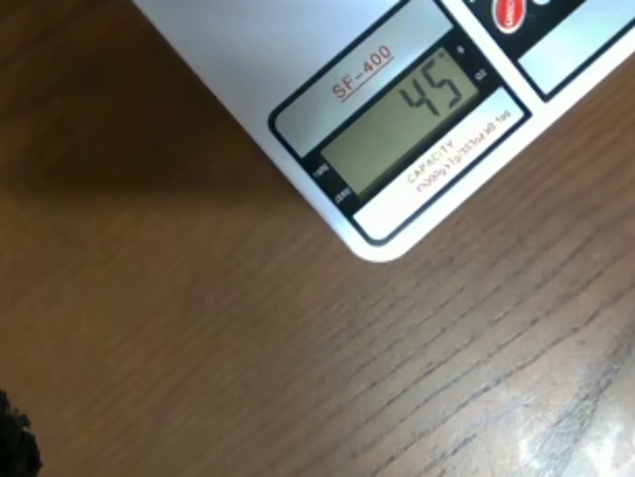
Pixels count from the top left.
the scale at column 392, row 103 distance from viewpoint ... 21.3 cm
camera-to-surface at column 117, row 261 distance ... 23.8 cm
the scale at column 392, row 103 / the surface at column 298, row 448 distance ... 12.2 cm
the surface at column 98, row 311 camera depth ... 23.9 cm
